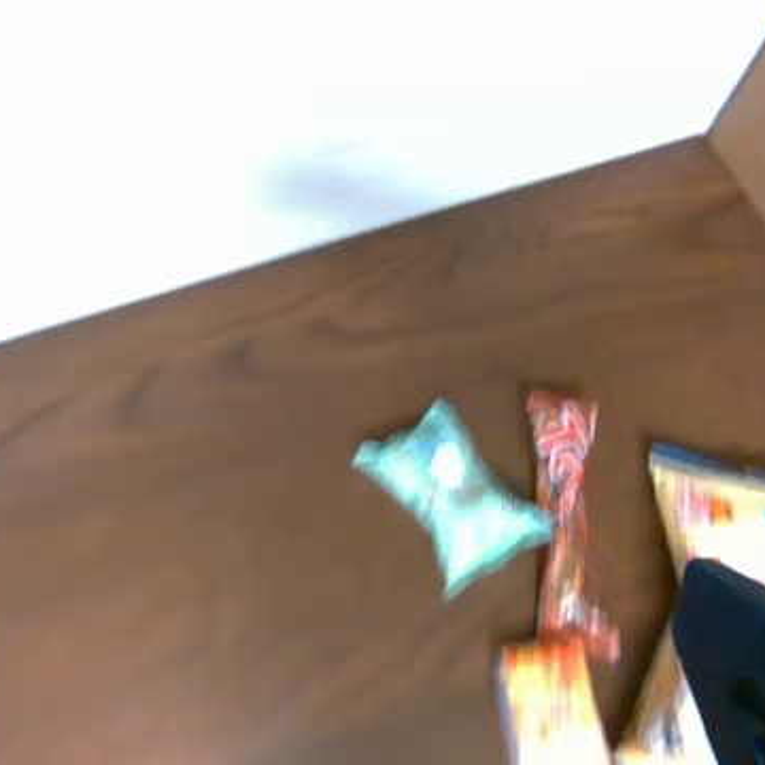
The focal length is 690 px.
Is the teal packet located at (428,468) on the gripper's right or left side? right
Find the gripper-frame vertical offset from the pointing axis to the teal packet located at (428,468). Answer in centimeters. down by 17.9
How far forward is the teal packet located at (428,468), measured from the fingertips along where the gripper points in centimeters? 33.1
